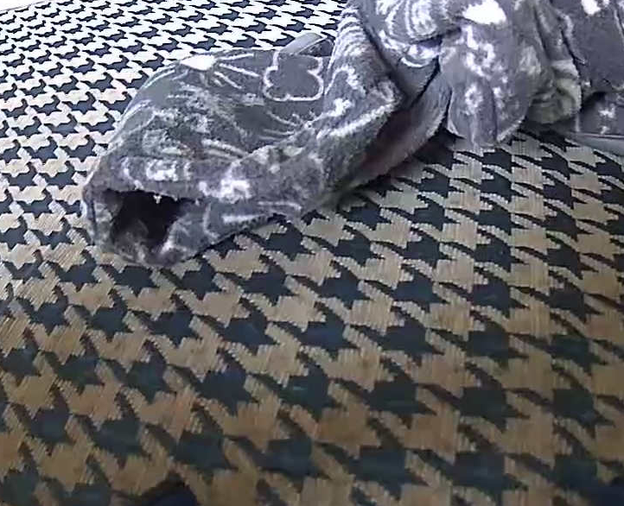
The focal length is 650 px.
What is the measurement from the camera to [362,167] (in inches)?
9.72

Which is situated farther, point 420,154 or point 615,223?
point 420,154

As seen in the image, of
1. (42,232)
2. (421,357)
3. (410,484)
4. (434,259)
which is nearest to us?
(410,484)

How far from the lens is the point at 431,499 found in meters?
0.147

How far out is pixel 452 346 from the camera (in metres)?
0.184

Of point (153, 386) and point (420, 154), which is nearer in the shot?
point (153, 386)

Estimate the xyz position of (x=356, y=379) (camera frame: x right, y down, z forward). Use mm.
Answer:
(12, 36, 179)

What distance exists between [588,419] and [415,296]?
0.067 meters

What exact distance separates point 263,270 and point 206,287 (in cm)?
2.0

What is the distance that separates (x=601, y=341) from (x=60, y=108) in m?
0.308

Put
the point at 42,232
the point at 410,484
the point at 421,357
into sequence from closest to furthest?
the point at 410,484
the point at 421,357
the point at 42,232

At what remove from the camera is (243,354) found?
0.191m

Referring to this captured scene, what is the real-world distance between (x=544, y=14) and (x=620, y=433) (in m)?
0.161

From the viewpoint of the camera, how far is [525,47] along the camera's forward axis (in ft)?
0.717

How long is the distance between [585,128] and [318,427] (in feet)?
0.595

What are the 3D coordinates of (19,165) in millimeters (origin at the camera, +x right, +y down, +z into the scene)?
(-149, -47, 302)

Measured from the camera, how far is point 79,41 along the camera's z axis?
429 mm

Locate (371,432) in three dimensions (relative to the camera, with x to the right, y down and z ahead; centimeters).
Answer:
(1.5, 4.7, 16.5)

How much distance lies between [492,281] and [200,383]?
0.098m

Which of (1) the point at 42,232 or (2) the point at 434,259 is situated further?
(1) the point at 42,232

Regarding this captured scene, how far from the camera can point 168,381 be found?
0.610 feet

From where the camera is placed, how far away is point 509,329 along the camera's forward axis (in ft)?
0.613

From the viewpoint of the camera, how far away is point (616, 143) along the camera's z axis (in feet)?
0.839
